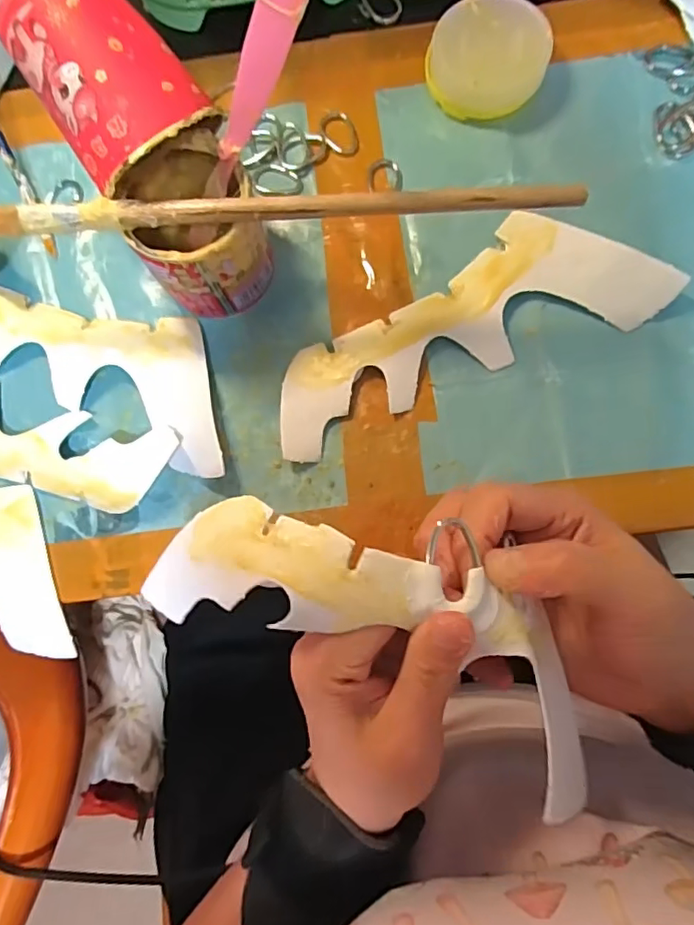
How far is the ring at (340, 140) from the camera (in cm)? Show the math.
Endpoints: (339, 112), (339, 156)
Physical size: about 2.6 cm
Size in the image = 156 - 112 = 44 px
Focal length: about 570 px
Depth = focal length * physical size / size in the image = 570 * 2.6 / 44 = 33.7 cm
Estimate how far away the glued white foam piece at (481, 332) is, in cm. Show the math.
Endpoints: (280, 445), (690, 275)
Physical size: about 24.1 cm
Size in the image = sqrt((690 - 280)^2 + (445 - 275)^2) = 444 px
Depth = focal length * physical size / size in the image = 570 * 24.1 / 444 = 30.9 cm
